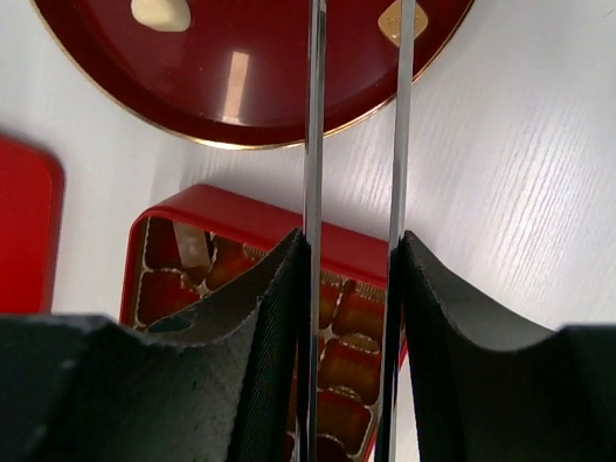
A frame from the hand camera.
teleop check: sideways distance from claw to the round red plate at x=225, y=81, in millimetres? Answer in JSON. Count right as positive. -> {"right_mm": -87}
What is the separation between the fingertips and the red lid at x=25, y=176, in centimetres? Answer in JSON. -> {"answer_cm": 32.1}
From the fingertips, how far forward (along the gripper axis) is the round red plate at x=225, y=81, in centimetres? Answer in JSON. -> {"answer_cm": 16.0}
